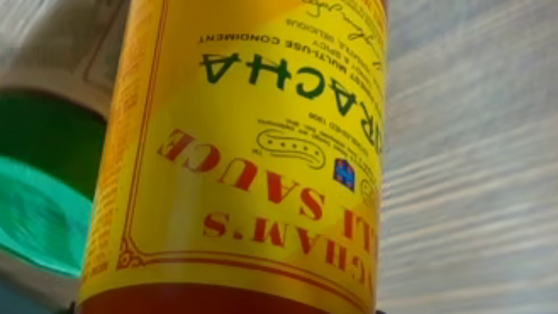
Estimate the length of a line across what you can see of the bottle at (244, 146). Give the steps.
Actual size: about 4.6 cm
Edges: (106, 139), (379, 153)
Size in pixels = sqrt((379 - 106)^2 + (153 - 139)^2) = 273 px
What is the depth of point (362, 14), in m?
0.101
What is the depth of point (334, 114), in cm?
8.6
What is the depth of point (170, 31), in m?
0.093
